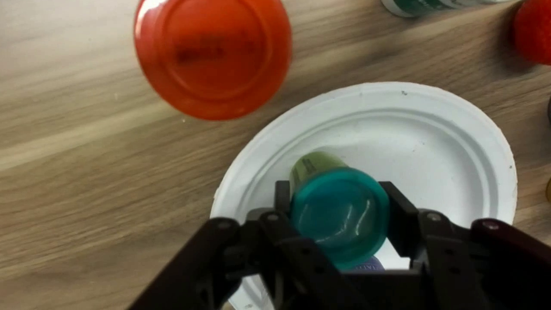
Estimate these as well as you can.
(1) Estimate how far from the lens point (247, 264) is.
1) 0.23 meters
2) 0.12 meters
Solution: 2
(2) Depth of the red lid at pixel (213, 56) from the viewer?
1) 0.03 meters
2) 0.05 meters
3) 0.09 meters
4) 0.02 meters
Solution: 3
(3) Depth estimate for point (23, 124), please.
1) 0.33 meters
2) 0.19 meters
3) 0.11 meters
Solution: 2
